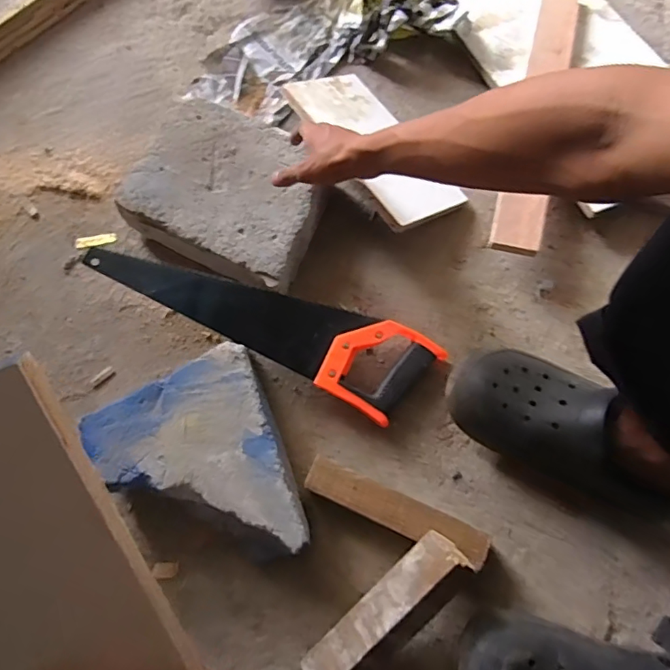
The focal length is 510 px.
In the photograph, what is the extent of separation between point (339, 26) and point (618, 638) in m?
0.876

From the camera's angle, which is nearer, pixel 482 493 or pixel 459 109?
pixel 459 109

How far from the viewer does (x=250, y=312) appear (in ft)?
1.977

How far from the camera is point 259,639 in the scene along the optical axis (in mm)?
557

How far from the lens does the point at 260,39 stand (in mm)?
799

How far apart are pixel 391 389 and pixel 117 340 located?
0.360 meters

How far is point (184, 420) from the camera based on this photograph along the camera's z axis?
1.810ft

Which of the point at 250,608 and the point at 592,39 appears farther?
the point at 592,39

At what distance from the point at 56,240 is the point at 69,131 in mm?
187

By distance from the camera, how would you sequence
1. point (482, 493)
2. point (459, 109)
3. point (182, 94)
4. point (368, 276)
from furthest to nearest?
point (182, 94), point (368, 276), point (482, 493), point (459, 109)

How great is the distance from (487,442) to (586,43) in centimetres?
61.4

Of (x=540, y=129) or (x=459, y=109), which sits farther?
(x=459, y=109)

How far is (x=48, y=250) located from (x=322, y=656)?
1.998 feet

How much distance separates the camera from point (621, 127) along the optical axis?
29.7cm

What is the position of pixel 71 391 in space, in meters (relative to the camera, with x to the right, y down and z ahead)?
(-0.334, 0.071, 0.627)

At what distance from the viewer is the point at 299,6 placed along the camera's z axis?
31.28 inches

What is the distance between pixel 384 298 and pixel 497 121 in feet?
1.115

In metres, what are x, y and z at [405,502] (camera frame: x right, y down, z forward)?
(0.073, 0.178, 0.563)

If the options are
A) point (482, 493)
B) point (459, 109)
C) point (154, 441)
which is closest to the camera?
point (459, 109)

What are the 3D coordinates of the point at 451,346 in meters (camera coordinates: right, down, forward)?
(0.145, 0.014, 0.662)

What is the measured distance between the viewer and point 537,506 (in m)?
0.607

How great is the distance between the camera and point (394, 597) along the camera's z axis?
0.507 meters

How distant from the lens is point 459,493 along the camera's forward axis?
23.86 inches
